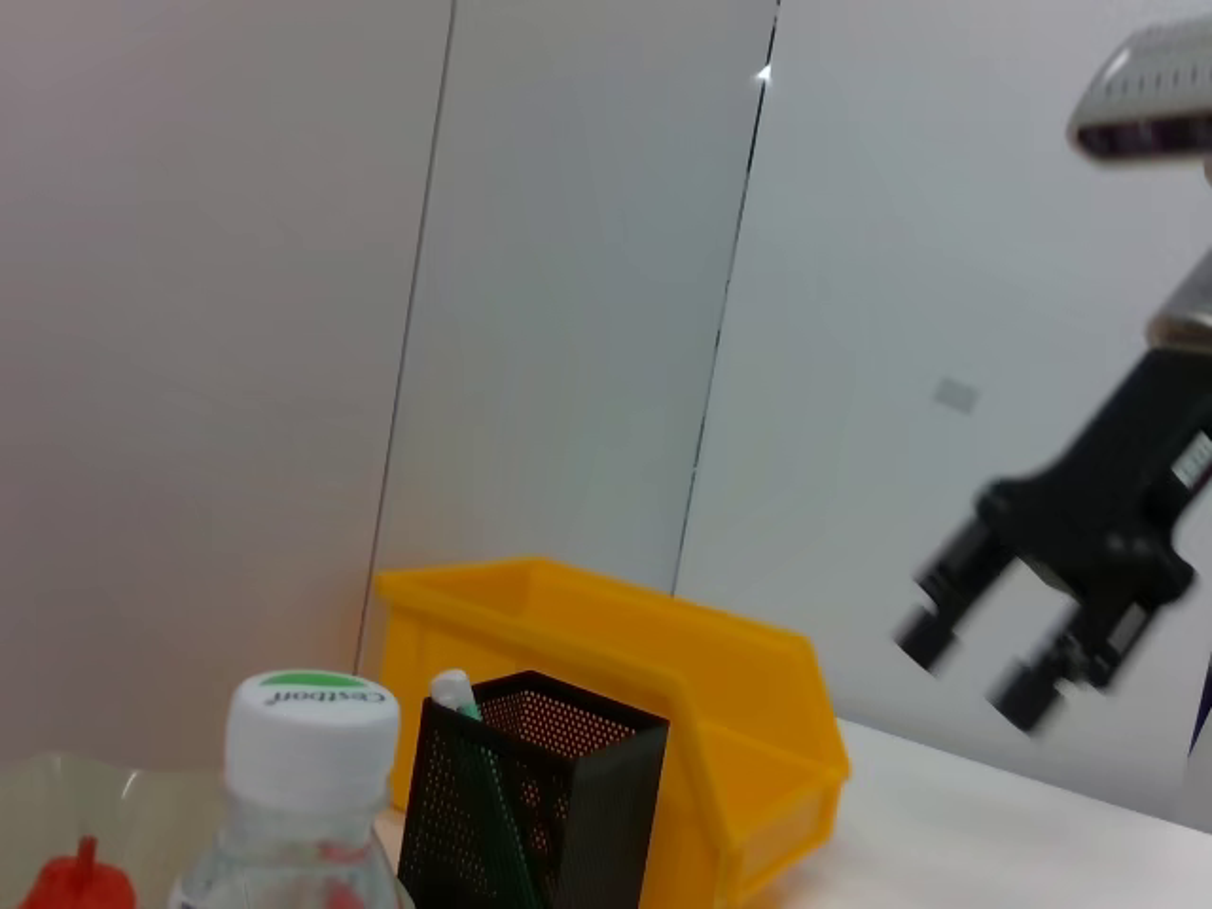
Looking at the bottle cap at column 313, row 733, how wide is it?
Answer:
31 millimetres
Say the depth of the yellow bin.
Answer:
Maybe 600 millimetres.
